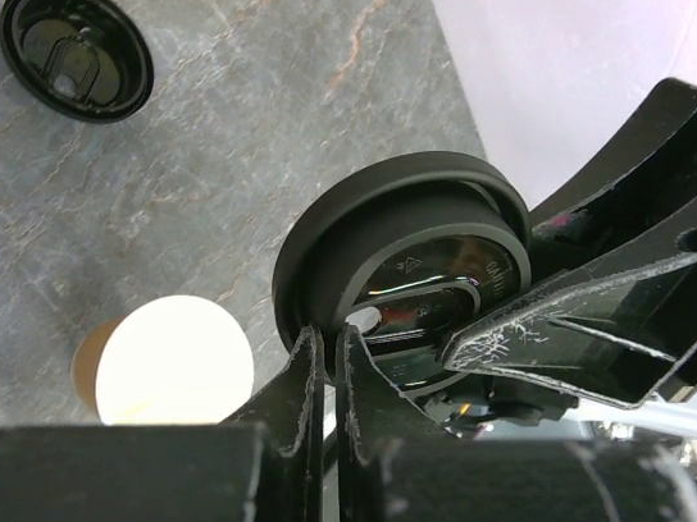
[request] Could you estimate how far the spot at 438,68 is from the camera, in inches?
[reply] It's roughly 25.1 in from the lens.
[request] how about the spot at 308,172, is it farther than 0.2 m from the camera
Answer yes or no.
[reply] Yes
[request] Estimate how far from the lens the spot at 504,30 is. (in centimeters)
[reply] It's 63.6 cm away.
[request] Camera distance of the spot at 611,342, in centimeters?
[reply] I'd say 16.6 cm.
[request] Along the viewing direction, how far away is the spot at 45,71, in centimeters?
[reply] The camera is 30.9 cm from the spot at 45,71.
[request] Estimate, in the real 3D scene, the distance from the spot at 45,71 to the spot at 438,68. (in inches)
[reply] 18.3 in or so.
